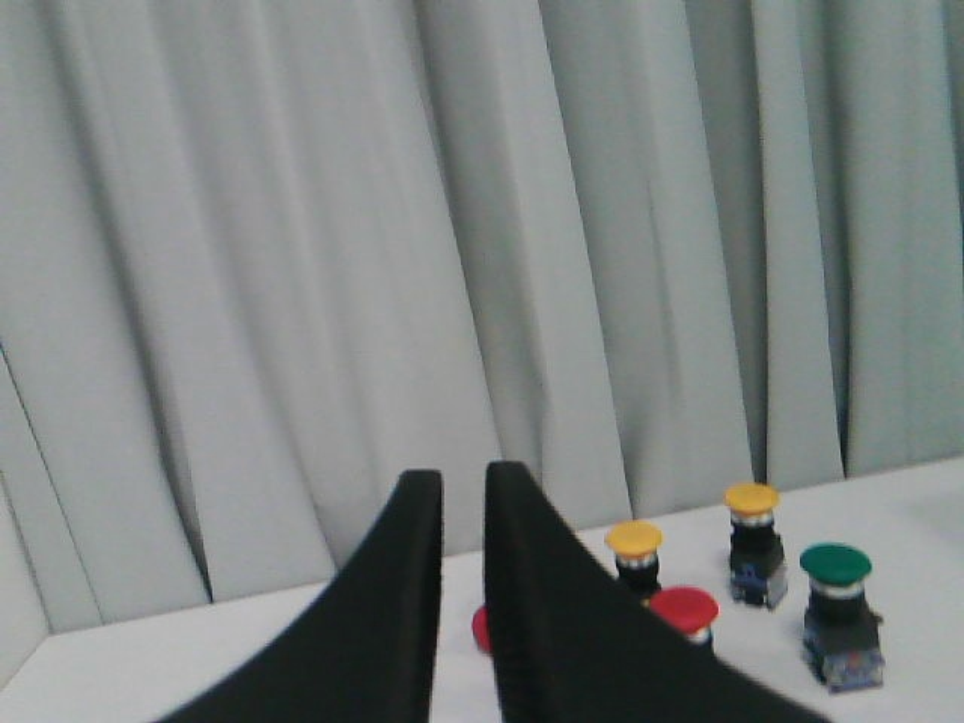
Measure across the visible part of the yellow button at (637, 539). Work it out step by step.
Real span ≈ 3.6 cm
Edges: (606, 539), (661, 539)
Span in pixels = 661 - 606 = 55 px
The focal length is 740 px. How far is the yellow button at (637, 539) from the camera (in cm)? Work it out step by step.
Distance = focal length · real span / span in pixels = 740 · 3.6 / 55 = 48.4 cm
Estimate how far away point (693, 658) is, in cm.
6.7
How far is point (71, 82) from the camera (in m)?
0.573
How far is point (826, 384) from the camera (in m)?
0.669
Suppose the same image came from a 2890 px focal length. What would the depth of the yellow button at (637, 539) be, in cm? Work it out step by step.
Distance = focal length · real span / span in pixels = 2890 · 3.6 / 55 = 189.2 cm
